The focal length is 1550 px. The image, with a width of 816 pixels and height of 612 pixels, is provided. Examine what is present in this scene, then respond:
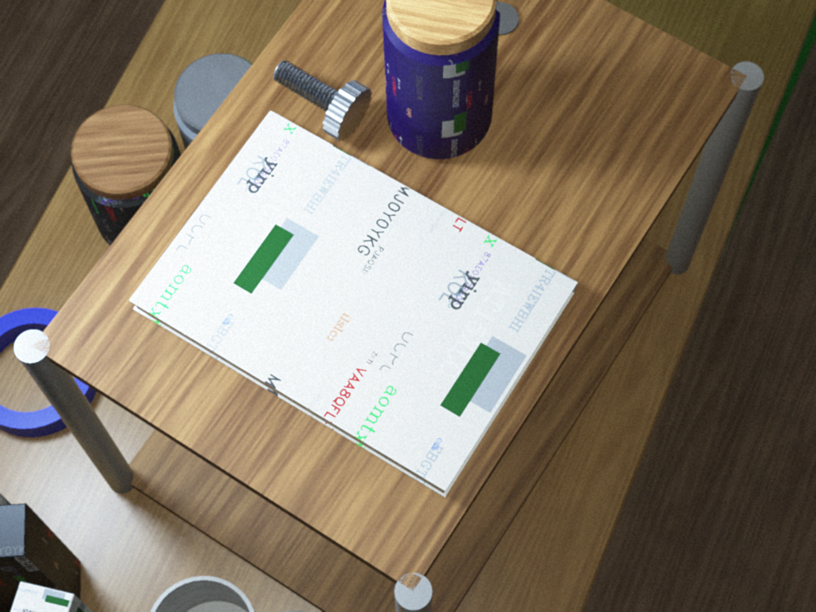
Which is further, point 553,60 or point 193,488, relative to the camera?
point 193,488

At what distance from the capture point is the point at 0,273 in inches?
77.28

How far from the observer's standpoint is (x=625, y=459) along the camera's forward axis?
124.1 cm

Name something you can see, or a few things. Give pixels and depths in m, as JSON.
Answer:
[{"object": "jar", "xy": [120, 163], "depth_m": 1.207}, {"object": "book", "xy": [355, 300], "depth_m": 0.946}]

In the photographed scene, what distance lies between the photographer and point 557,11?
1.039m

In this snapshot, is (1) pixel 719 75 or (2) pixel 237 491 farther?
(2) pixel 237 491

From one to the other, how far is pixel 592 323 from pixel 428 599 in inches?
17.01

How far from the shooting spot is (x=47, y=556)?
1.100 metres

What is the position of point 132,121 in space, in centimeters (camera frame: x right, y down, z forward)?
(-21.6, -14.5, 122.1)

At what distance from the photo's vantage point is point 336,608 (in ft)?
3.896

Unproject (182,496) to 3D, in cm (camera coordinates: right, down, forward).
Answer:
(-17.7, 15.0, 122.1)

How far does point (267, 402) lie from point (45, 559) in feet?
0.847

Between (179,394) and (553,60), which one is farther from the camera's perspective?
(553,60)

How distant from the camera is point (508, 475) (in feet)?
4.019

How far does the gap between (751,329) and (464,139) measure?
1035mm

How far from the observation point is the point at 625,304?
1.278 m

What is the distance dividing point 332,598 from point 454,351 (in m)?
0.335

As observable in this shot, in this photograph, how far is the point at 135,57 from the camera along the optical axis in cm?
138.4
